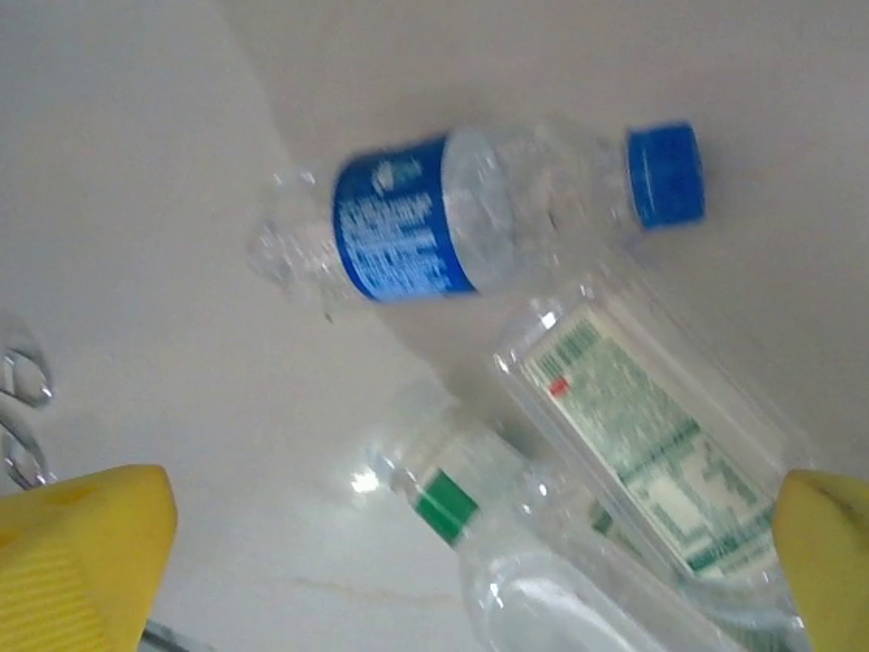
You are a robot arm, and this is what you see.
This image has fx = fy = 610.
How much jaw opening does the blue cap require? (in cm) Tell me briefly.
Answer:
Close to 2.1 cm.
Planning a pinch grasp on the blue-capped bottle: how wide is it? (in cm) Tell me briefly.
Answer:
The blue-capped bottle: about 5.2 cm.
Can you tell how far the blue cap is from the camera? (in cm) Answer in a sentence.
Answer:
It's roughly 17.2 cm from the lens.
